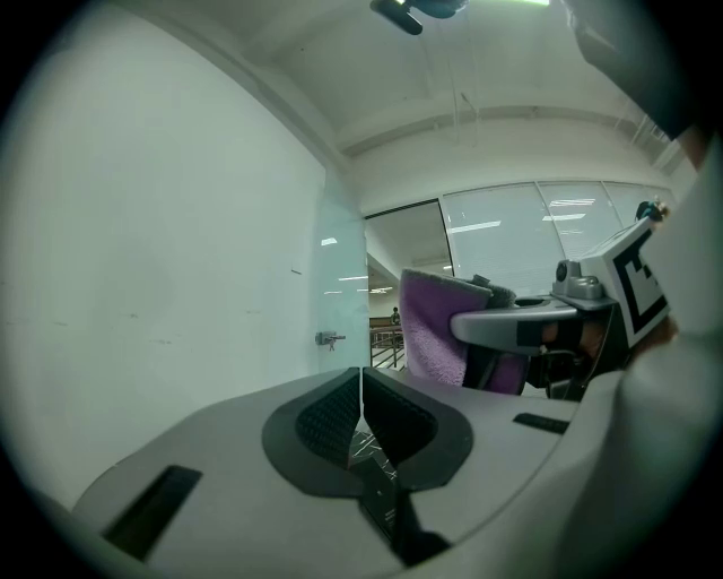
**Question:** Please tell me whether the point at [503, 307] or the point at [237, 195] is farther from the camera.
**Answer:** The point at [237, 195].

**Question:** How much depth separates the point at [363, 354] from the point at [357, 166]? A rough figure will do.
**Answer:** Around 561 millimetres deeper.

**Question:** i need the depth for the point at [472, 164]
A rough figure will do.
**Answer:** That's 1532 millimetres.

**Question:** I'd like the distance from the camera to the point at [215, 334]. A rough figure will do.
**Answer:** Its depth is about 576 millimetres.

